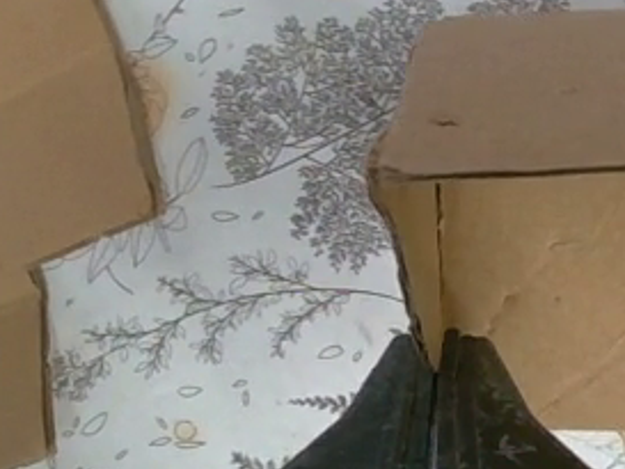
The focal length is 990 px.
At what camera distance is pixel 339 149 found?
13.32 inches

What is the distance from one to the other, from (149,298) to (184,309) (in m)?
0.013

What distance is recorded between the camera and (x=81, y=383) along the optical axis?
36.0 cm

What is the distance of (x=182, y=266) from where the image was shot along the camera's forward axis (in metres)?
0.351

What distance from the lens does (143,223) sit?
0.352 meters

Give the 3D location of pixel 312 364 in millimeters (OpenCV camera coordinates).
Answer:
(1, 45, 345)

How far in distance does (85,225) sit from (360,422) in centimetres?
23.8

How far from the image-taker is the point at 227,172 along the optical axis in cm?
34.5

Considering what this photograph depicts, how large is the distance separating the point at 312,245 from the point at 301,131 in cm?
3.9

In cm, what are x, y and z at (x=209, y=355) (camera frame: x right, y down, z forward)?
(-3.4, 4.2, 35.1)

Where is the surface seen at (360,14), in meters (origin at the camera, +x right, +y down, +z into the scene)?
(0.017, -0.074, 0.334)

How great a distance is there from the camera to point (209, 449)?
35.4cm

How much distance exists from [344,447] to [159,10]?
0.272 metres

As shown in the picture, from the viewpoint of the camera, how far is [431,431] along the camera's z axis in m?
0.102

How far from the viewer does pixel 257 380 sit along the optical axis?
349mm

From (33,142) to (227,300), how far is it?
8.2 cm

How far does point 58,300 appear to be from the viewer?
359mm

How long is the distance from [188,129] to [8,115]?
5.9 centimetres
